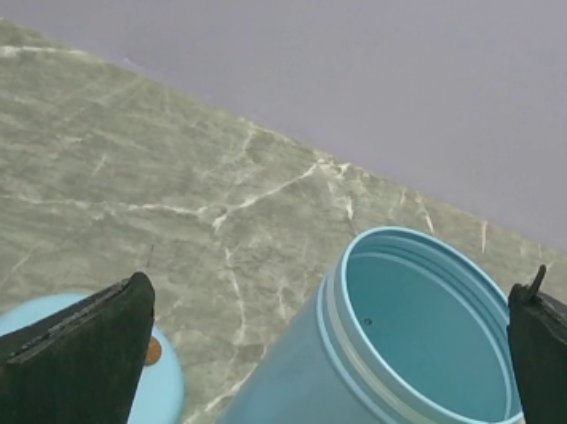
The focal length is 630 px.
sensor-to-spot at pixel (302, 157) distance = 61 centimetres
the spot at pixel (192, 169) distance to camera = 52 centimetres
the spot at pixel (240, 223) z distance from camera = 50 centimetres
camera depth of the spot at pixel (342, 106) = 60 centimetres
the spot at pixel (409, 294)-to-spot at pixel (285, 42) depth gap = 23 centimetres
the spot at pixel (206, 375) depth (from camera) = 39 centimetres
